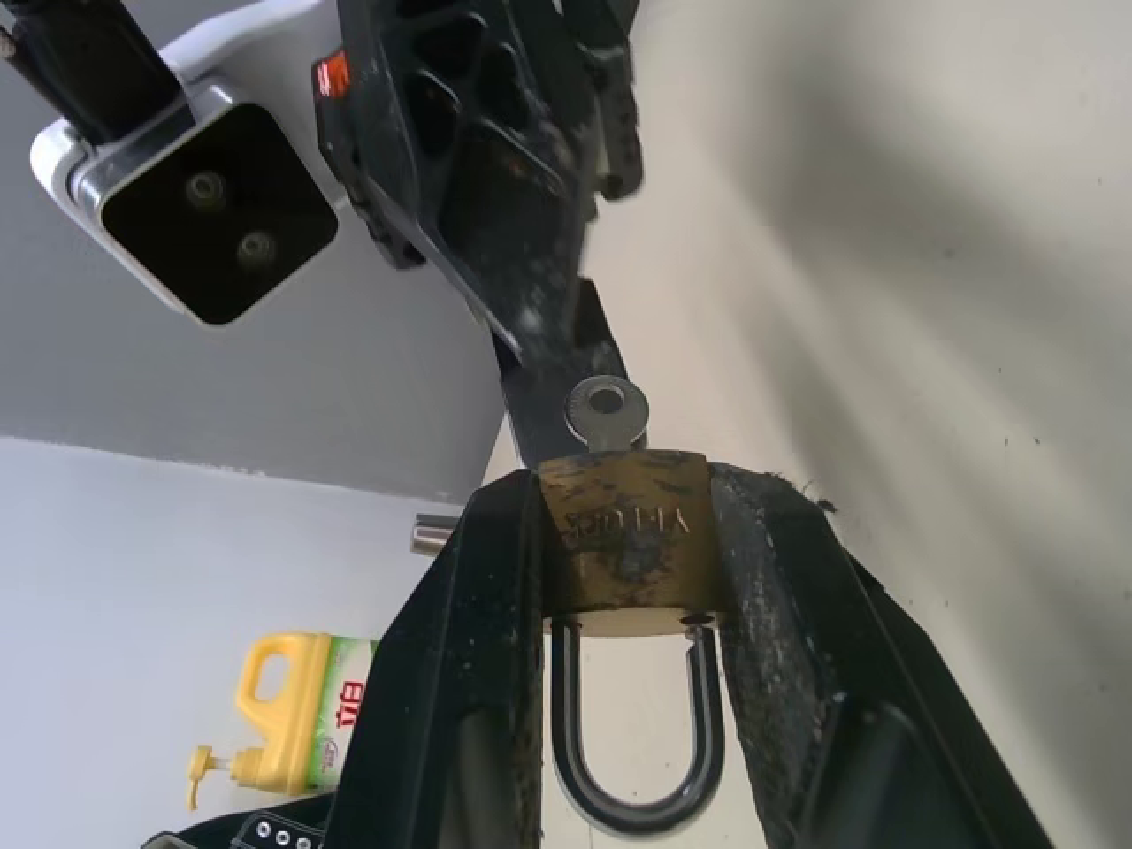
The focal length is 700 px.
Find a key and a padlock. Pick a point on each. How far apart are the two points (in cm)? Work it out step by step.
Key: pixel (605, 411), depth ≈ 10.1 cm
Padlock: pixel (625, 536), depth ≈ 8.6 cm
Difference in the image plane ≈ 1.6 cm
Depth difference = 10.1 - 8.6 = 1.5 cm
Total distance = √(difference in the image plane² + depth difference²) = √(1.6² + 1.5²) = 2.2 cm
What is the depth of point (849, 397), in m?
0.196
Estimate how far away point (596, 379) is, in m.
0.099
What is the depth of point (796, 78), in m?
0.251
